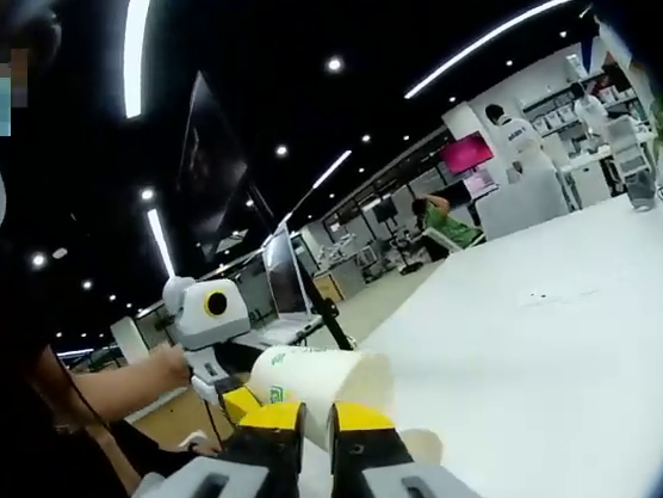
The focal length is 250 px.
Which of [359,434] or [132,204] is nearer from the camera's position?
[359,434]

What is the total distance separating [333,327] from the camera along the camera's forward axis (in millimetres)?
743

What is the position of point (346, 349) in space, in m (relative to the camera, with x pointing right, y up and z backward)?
(0.050, -0.313, -0.744)

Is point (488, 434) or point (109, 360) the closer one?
point (488, 434)

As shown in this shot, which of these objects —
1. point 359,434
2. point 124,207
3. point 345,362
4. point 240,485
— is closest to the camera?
point 240,485

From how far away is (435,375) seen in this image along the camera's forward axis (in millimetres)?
381

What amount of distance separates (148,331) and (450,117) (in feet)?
26.427

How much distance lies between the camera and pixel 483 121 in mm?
3761

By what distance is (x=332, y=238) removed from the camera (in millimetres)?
5298

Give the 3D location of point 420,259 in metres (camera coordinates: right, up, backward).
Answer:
(1.683, -0.172, -4.564)

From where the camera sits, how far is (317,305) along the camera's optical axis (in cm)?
71.7

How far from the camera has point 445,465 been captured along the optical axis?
188mm

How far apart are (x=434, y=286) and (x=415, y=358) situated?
45.3 centimetres

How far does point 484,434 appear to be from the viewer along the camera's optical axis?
19.9cm

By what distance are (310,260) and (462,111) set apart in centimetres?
443.4

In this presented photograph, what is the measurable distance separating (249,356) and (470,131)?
17.392 ft

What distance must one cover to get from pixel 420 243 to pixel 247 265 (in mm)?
3680

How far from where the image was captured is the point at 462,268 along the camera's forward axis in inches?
34.87

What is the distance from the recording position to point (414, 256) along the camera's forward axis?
471.0 cm

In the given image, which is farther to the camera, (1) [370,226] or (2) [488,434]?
(1) [370,226]

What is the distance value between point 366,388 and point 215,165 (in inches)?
24.07

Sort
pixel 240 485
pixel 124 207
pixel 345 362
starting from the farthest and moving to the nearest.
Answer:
pixel 124 207
pixel 345 362
pixel 240 485

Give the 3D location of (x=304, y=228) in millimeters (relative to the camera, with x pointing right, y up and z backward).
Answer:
(-557, 427, -5251)
